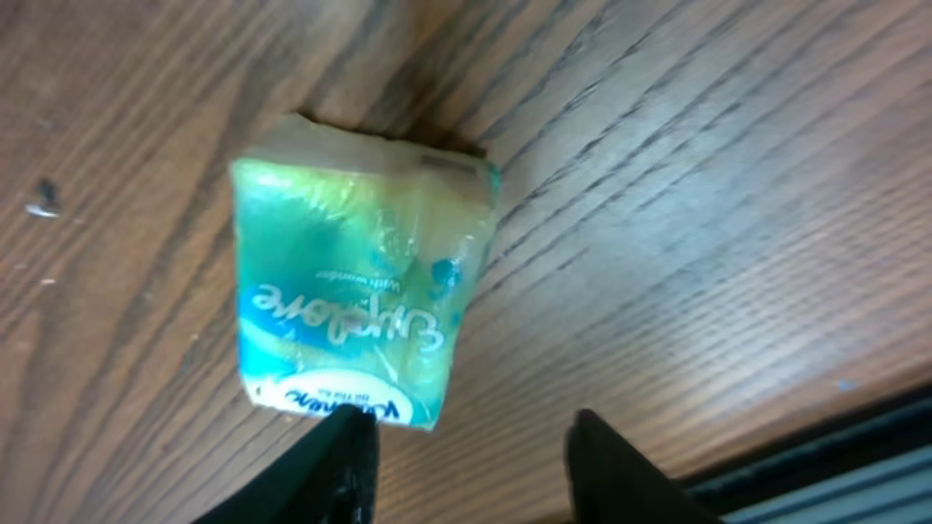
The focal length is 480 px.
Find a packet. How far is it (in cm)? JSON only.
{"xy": [367, 208], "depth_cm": 9.0}
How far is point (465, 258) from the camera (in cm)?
9.7
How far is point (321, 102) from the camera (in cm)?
10.5
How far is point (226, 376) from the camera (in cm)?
15.5
